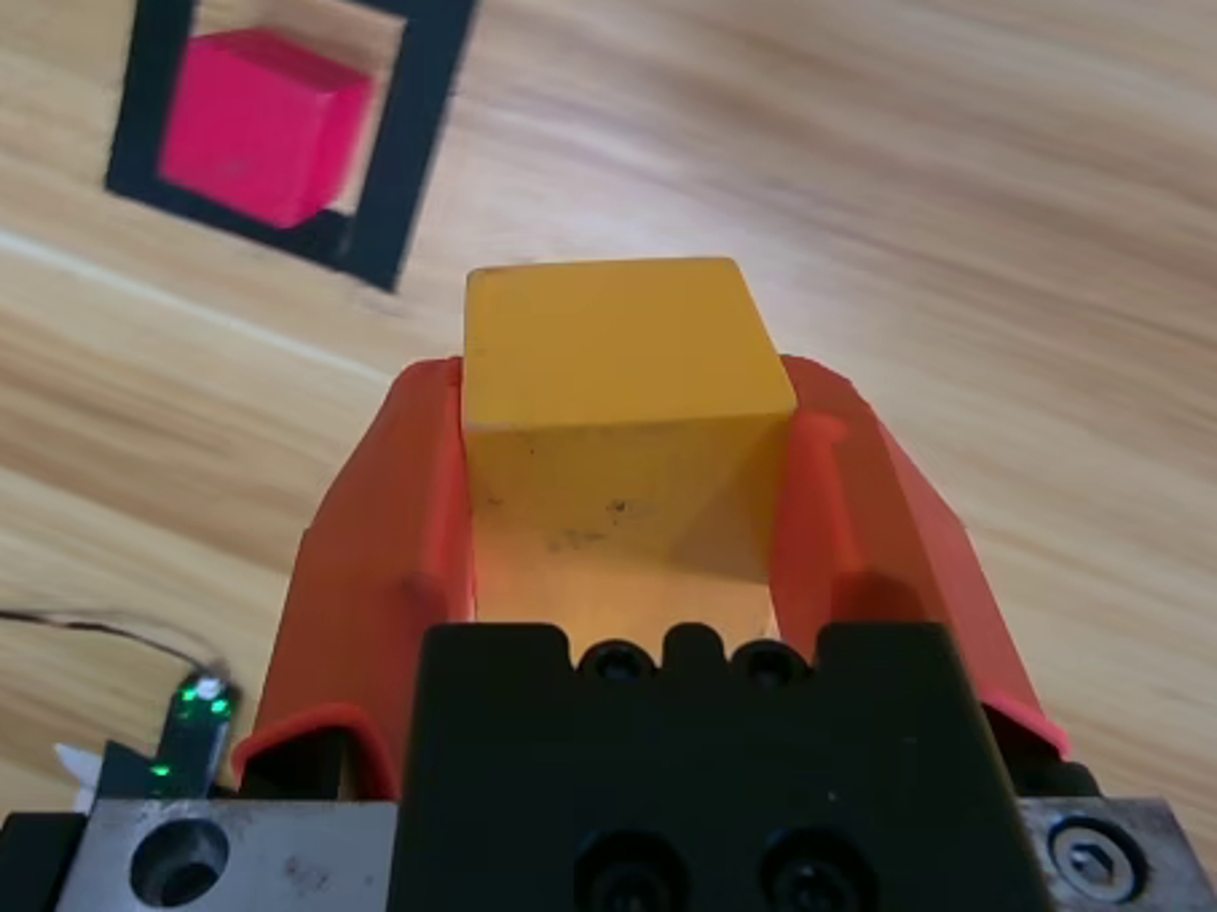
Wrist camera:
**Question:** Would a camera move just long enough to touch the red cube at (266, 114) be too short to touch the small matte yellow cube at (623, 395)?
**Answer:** no

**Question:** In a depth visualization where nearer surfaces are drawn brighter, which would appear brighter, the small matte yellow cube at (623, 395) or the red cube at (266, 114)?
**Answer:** the small matte yellow cube

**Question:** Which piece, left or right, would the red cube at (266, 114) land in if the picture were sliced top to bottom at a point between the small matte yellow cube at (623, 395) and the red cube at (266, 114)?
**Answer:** left

